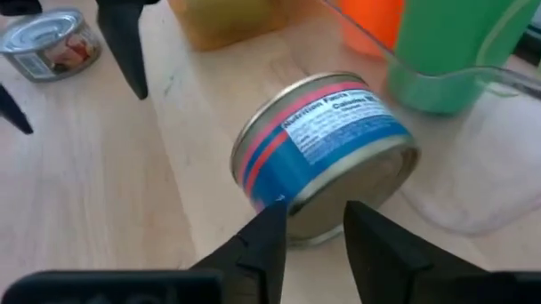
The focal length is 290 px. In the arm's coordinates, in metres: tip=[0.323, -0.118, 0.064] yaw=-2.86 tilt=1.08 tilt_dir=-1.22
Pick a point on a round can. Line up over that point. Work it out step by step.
Round can: pixel (325, 152)
Going straight down, the gripper lands at: (313, 211)
Error right in the image ≈ 0.006 m
Error up in the image ≈ 0.014 m
Image right, in the arm's axes = (cos(yaw), sin(yaw)) = (cos(-2.86), sin(-2.86)) = (-0.961, -0.278)
Image up, in the arm's axes = (-sin(yaw), cos(yaw)) = (0.278, -0.961)
Move = error right · image right + error up · image up = 0.006 · (-0.961, -0.278) + 0.014 · (0.278, -0.961) = (-0.002, -0.015) m
Goal = tip + move = (0.323, -0.118) + (-0.002, -0.015) = (0.321, -0.133) m
Length of the move = √((-0.002)² + (-0.015)²) = 0.015 m
Lined up already (within 0.02 m)? 0.015 < 0.02, so yes
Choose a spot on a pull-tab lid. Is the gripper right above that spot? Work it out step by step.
Pull-tab lid: pixel (36, 31)
Going straight down, the gripper lands at: (313, 211)
Error right in the image ≈ -0.260 m
Error up in the image ≈ 0.226 m
Image right, in the arm's axes = (cos(yaw), sin(yaw)) = (cos(-2.86), sin(-2.86)) = (-0.961, -0.278)
Image up, in the arm's axes = (-sin(yaw), cos(yaw)) = (0.278, -0.961)
Move = error right · image right + error up · image up = -0.260 · (-0.961, -0.278) + 0.226 · (0.278, -0.961) = (0.313, -0.145) m
Goal = tip + move = (0.323, -0.118) + (0.313, -0.145) = (0.636, -0.263) m
Length of the move = √(0.313² + (-0.145)²) = 0.345 m
Lined up (within 0.02 m)? 0.345 ≥ 0.02, so no
